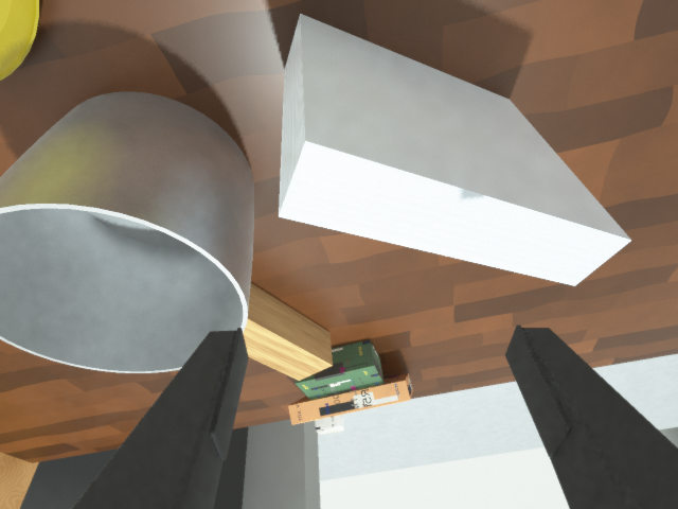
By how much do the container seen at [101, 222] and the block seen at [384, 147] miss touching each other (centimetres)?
5 cm

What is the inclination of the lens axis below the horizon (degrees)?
44 degrees

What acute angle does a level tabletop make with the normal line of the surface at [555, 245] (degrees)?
90 degrees

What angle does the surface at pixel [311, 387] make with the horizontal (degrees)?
0 degrees

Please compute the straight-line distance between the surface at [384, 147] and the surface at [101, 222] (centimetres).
24 cm

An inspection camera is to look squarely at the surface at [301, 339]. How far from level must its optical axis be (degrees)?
0 degrees

